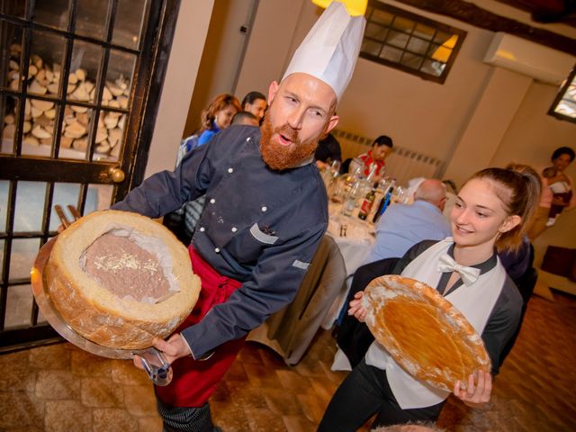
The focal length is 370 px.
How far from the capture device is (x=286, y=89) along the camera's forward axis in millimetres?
1360

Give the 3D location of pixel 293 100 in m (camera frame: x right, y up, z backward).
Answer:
(0.02, 0.43, -1.35)

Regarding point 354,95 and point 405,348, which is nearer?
point 405,348

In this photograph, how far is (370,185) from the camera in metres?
3.97

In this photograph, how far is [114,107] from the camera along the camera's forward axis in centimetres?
209

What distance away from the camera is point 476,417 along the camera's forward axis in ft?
10.2

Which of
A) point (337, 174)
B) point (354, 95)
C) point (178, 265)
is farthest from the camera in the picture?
point (354, 95)

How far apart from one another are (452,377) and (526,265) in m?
1.88

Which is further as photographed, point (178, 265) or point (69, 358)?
point (69, 358)

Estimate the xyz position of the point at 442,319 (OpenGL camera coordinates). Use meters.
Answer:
(0.55, -0.37, -1.31)

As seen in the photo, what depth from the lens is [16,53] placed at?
9.46ft

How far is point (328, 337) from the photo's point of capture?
11.5 feet

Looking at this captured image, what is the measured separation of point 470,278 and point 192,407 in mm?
1302

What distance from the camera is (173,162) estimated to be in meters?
2.47

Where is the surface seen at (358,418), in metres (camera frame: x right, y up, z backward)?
(0.35, -0.99, -1.79)

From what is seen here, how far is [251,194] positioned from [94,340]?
0.72m

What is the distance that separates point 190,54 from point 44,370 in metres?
2.12

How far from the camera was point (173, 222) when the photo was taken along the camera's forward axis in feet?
9.02

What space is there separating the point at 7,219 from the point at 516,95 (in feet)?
27.1

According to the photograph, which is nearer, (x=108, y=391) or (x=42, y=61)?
(x=108, y=391)

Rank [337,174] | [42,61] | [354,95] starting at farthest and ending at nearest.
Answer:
1. [354,95]
2. [337,174]
3. [42,61]

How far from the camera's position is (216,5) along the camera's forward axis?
5367 millimetres

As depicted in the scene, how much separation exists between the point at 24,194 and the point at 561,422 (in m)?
5.41
